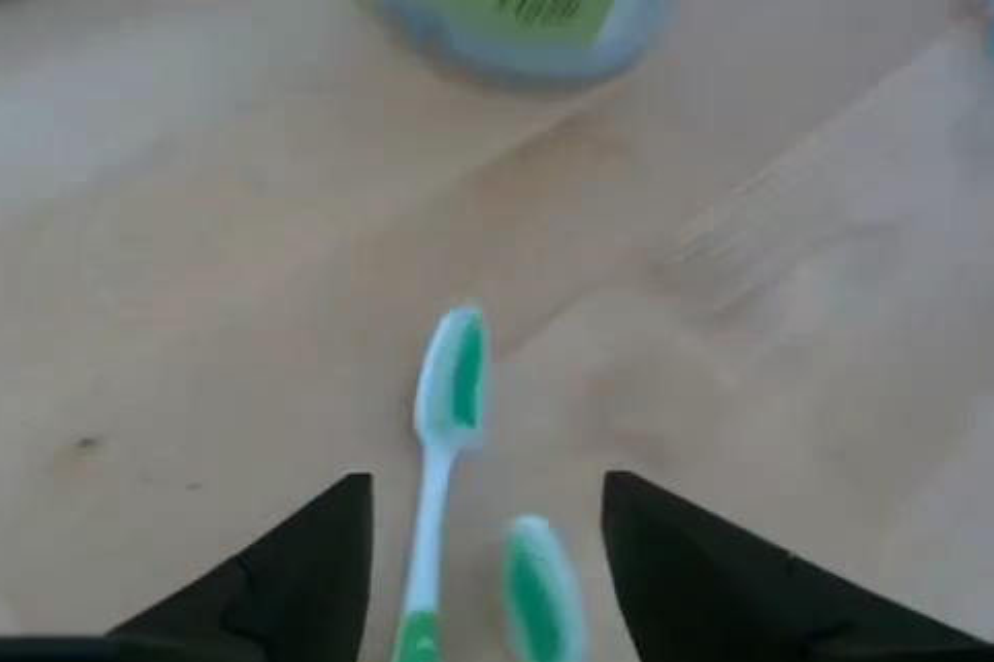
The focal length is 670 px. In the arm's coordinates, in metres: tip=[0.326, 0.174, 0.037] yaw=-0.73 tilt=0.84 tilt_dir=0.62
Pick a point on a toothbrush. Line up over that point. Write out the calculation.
Toothbrush: pixel (543, 594)
Going straight down, the gripper lands at: (428, 545)
Gap right in the picture ≈ 0.025 m
Gap up in the picture ≈ -0.010 m
Picture right, in the arm's axes = (cos(yaw), sin(yaw)) = (cos(-0.73), sin(-0.73)) = (0.745, -0.667)
Picture up, in the arm's axes = (-sin(yaw), cos(yaw)) = (0.667, 0.745)
Move = gap right · picture right + gap up · picture up = 0.025 · (0.745, -0.667) + (-0.010) · (0.667, 0.745) = (0.012, -0.024) m
New position = tip + move = (0.326, 0.174) + (0.012, -0.024) = (0.338, 0.150) m
Length of the move = √(0.012² + (-0.024)²) = 0.027 m
Lined up before moving (within 0.02 m)? 0.027 ≥ 0.02, so no
